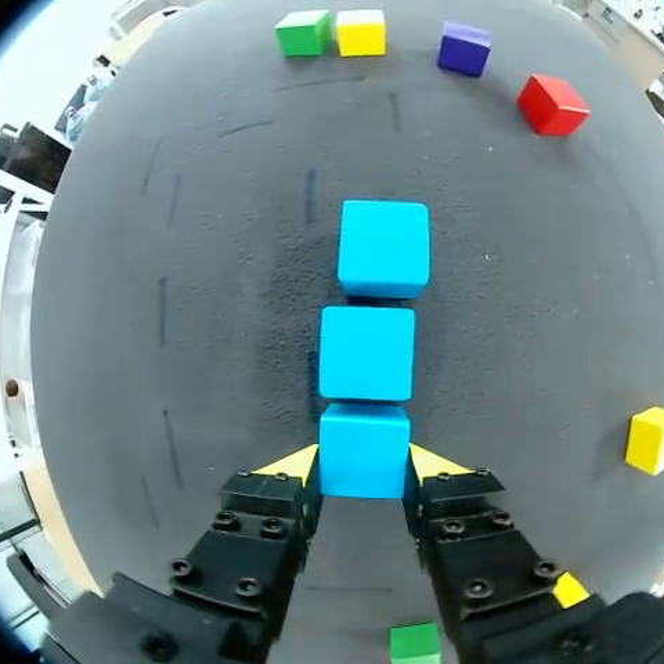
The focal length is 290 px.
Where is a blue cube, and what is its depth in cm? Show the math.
Pixel: (383, 235)
Edges: (339, 249), (429, 249)
Size in the image = 429 - 339 = 90 px
Physical size: about 3.0 cm
Depth = focal length * physical size / size in the image = 290 * 3.0 / 90 = 9.7 cm
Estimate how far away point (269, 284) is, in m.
0.125
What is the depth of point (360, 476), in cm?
9.4
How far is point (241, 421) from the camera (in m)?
0.124
